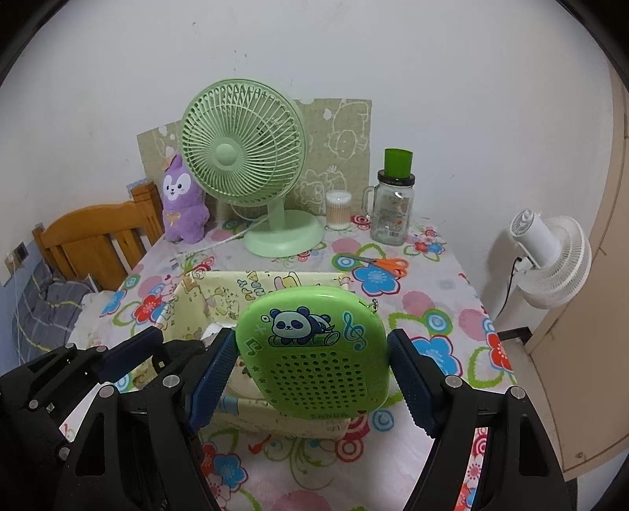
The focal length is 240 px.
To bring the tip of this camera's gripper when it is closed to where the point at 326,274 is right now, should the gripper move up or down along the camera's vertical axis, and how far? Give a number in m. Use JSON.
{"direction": "up", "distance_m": 0.031}

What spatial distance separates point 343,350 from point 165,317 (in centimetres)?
20.6

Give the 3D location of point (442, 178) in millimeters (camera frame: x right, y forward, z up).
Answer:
(326, 514, 228)

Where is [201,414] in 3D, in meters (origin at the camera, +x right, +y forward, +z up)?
(-0.038, 0.065, -0.050)

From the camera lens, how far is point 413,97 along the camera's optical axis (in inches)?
15.75

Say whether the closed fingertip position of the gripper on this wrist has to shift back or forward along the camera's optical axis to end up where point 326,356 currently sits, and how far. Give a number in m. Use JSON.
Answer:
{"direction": "back", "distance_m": 0.024}

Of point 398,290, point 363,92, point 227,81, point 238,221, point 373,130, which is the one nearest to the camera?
point 227,81

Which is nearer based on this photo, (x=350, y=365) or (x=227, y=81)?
(x=350, y=365)

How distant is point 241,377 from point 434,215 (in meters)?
0.590

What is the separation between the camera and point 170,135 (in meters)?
0.456

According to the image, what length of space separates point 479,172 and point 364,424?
62.9 centimetres

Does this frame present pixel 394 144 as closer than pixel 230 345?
No

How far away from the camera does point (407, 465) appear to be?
0.169 meters

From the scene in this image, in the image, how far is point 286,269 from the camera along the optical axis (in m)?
0.426

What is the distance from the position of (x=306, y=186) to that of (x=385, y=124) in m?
0.238

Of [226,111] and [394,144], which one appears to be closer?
[226,111]

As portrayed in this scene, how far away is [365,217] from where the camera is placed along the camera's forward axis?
0.568 metres

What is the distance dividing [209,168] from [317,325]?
324mm

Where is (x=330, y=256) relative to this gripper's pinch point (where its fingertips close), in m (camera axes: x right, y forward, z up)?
(0.032, 0.318, 0.060)

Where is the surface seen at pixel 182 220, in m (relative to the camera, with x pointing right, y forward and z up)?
(-0.294, 0.482, 0.110)

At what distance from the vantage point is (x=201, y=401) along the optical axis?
0.222ft

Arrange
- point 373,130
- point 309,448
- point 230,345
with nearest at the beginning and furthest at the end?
1. point 230,345
2. point 309,448
3. point 373,130

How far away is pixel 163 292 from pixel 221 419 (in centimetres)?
30.2

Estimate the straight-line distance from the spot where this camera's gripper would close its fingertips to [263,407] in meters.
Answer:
0.073

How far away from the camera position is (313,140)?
1.580 ft

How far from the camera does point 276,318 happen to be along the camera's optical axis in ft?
0.332

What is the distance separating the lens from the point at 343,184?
54.4 centimetres
